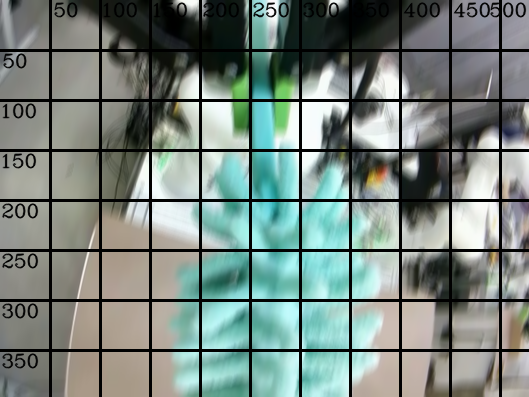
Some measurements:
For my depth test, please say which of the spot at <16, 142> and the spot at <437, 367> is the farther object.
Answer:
The spot at <437, 367>
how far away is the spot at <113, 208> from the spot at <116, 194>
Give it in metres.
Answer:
0.07 meters
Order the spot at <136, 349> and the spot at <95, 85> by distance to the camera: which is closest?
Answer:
The spot at <136, 349>
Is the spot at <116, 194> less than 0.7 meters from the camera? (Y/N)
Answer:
N
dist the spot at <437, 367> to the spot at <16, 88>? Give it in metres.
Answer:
4.17 meters
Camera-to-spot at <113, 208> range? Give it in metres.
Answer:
1.33 meters
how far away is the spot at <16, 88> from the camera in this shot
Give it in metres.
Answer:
1.13 meters
